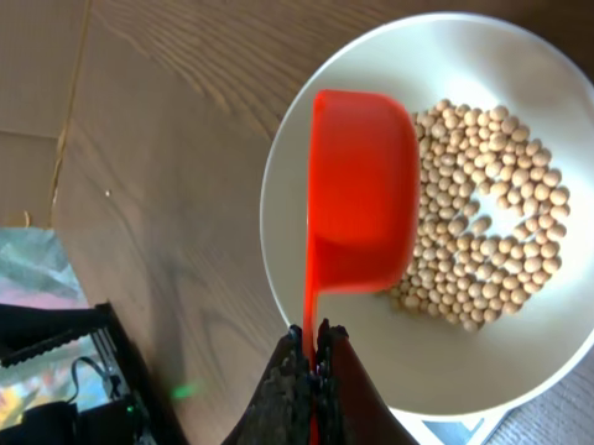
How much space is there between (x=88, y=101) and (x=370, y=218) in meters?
0.773

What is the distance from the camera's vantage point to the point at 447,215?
211mm

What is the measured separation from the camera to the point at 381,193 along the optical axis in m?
0.094

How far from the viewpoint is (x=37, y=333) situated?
0.234 meters

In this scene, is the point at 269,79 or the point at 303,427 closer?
the point at 303,427

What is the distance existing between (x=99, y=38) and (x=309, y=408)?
78.3cm

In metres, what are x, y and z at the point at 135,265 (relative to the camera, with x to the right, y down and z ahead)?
(-0.236, 0.062, 0.590)

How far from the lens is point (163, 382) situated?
53.1 cm

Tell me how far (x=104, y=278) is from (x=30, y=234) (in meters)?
0.365

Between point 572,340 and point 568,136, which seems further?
point 568,136

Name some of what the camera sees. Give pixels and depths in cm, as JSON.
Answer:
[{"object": "bowl", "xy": [553, 334], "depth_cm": 15.5}, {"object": "scoop", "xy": [361, 192], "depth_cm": 9.3}, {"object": "beans", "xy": [491, 235], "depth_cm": 20.1}]

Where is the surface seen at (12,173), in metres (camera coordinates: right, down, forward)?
(-0.574, -0.099, 0.812)

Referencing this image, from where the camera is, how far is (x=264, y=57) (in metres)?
0.383

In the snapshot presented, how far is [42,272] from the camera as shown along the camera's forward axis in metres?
0.971

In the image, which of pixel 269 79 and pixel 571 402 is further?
pixel 269 79

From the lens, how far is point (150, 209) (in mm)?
553

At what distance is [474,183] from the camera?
0.205 metres

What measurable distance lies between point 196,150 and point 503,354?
1.267 ft
